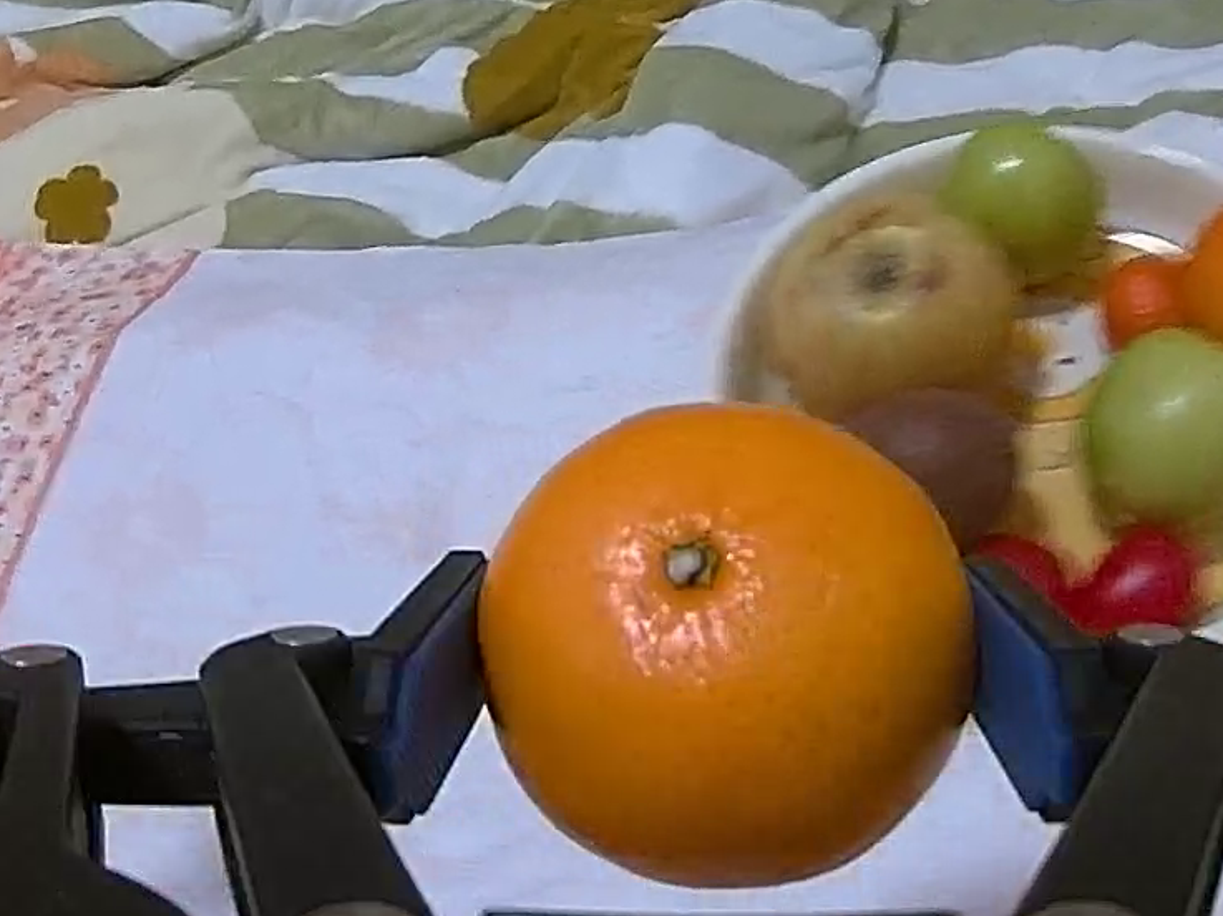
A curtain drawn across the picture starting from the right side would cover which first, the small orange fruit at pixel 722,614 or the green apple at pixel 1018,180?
the green apple
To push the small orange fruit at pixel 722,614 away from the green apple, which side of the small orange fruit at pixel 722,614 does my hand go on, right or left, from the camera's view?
right
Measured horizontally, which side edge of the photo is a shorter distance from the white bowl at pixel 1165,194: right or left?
right
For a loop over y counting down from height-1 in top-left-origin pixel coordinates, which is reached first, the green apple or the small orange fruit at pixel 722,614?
the small orange fruit
